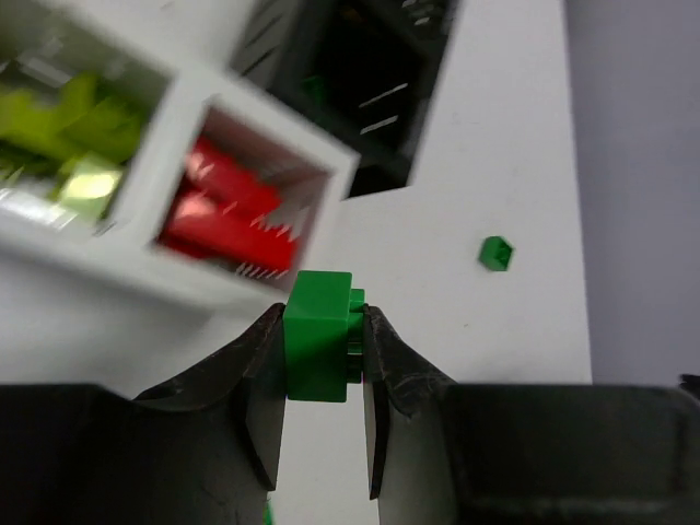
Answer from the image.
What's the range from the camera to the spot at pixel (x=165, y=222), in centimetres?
20.0 centimetres or so.
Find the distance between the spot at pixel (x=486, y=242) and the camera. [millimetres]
521 millimetres or so.
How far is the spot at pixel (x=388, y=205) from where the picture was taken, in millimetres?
Somewhere near 439 millimetres.
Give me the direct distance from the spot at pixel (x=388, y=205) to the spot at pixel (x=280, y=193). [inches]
The distance is about 7.4 inches.
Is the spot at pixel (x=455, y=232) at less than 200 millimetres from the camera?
No.
